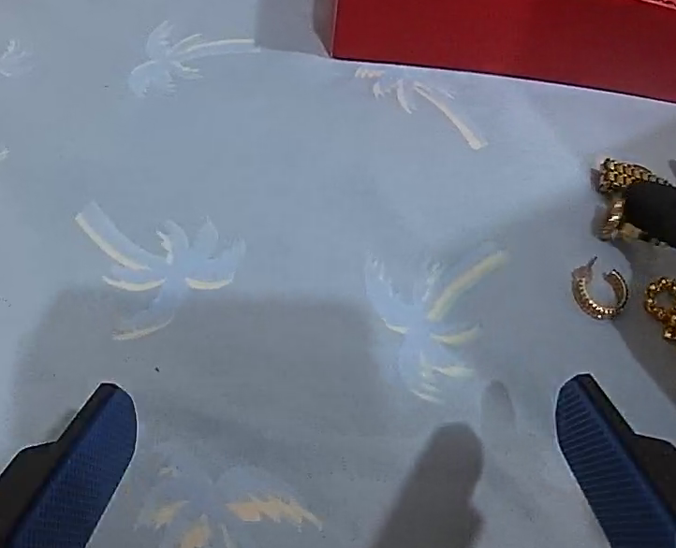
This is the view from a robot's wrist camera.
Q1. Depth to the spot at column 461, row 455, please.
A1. about 0.138 m

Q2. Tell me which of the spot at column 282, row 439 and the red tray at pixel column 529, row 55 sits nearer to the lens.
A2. the spot at column 282, row 439

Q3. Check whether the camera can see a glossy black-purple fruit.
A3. nope

